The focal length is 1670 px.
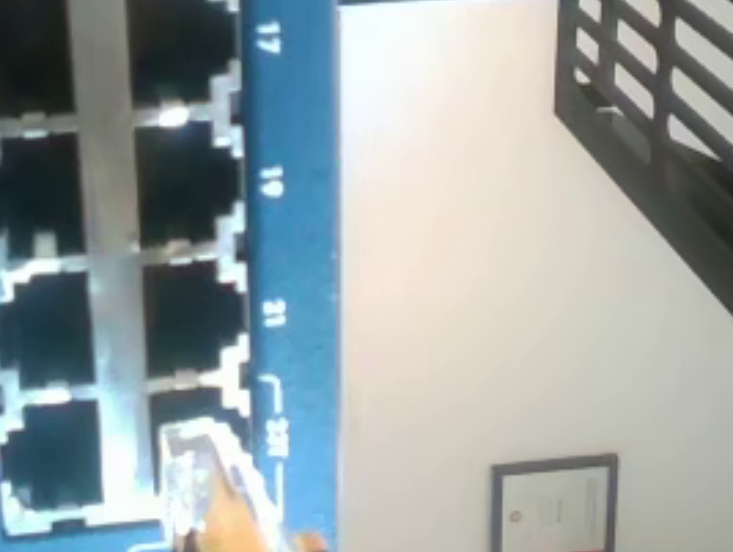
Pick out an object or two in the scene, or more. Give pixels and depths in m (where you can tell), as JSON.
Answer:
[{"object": "clear plug", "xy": [199, 479]}, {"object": "blue switch", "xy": [289, 12], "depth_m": 0.152}]

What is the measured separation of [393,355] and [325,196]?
3.068 m

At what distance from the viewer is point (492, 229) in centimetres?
310.6

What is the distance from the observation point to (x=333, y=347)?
0.168 metres

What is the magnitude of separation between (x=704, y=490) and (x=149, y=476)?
359.1 centimetres

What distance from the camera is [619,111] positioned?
0.552 m

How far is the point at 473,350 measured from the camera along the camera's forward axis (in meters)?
3.266

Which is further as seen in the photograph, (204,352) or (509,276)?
(509,276)

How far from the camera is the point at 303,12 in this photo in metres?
0.152

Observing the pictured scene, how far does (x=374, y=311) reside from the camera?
314.8cm

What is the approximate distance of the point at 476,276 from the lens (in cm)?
316.1

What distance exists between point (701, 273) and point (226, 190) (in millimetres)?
346

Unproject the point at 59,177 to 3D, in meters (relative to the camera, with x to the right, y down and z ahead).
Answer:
(-0.029, -0.009, 0.154)

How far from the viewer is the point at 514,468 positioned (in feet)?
11.924

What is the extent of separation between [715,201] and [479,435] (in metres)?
2.967

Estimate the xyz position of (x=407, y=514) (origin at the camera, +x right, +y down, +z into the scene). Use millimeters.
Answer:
(85, 498, 3504)

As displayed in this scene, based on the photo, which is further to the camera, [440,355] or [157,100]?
[440,355]
